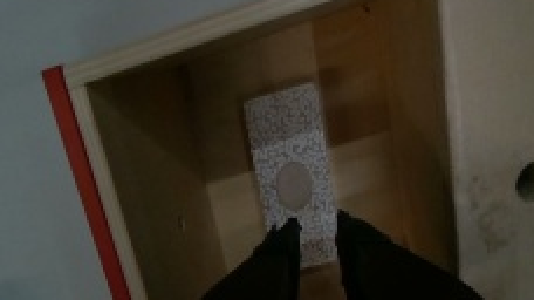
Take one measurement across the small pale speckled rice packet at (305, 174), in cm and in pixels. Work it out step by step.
Physical size ~ 3.7 cm
Opposite edges: (258, 183), (332, 170)
Size in pixels = sqrt((332 - 258)**2 + (183 - 170)**2) = 75 px
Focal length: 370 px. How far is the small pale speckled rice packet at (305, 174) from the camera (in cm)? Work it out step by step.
Distance from the camera = focal length * physical size / size in pixels = 370 * 3.7 / 75 = 18.3 cm
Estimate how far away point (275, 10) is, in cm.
9.8
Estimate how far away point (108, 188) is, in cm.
10.3
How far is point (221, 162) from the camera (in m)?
0.20
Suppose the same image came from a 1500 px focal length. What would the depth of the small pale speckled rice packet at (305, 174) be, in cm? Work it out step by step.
Distance from the camera = focal length * physical size / size in pixels = 1500 * 3.7 / 75 = 74.0 cm
